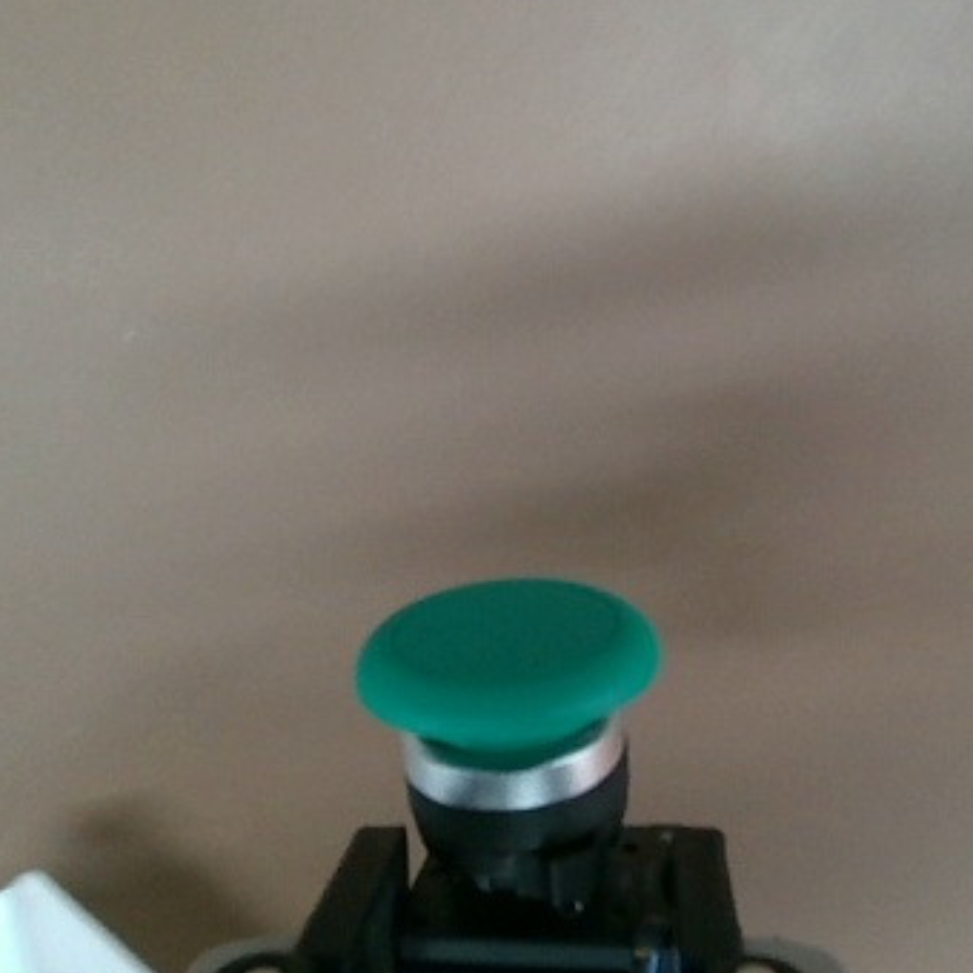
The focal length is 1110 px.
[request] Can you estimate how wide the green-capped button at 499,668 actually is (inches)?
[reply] Approximately 1.5 inches.
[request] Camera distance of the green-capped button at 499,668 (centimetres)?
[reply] Depth: 13.8 centimetres.
